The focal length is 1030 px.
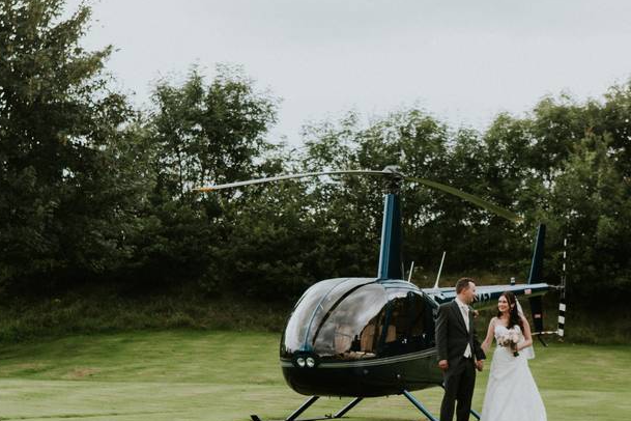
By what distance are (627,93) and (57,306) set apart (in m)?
31.1

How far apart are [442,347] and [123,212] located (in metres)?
29.2

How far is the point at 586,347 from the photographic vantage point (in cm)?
4398

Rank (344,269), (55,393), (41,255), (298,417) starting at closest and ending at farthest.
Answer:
1. (298,417)
2. (55,393)
3. (41,255)
4. (344,269)

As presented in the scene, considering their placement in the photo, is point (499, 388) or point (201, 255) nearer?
point (499, 388)

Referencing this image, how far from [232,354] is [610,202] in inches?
707

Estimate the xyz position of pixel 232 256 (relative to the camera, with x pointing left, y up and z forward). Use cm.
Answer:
(401, -223, 4968)

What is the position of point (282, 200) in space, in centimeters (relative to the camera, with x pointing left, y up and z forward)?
(165, 49, 5119)

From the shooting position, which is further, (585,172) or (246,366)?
(585,172)

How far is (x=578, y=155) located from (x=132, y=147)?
21.0 metres

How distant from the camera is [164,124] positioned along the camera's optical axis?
55051 mm

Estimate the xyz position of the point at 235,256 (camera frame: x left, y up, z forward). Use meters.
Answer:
(3.86, -2.23, 49.68)

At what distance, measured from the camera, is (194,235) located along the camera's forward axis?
5127 cm

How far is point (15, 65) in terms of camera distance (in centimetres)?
3723

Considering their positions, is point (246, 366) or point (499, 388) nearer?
point (499, 388)

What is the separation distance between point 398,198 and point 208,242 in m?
34.8

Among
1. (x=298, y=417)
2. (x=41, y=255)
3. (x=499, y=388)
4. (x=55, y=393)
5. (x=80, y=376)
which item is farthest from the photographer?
(x=41, y=255)

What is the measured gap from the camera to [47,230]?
38.7 m

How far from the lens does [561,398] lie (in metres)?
25.5

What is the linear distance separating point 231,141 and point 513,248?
1605 centimetres

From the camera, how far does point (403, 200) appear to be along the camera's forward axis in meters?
52.3

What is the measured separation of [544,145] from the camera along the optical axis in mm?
54786

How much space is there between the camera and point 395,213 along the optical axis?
59.3 feet
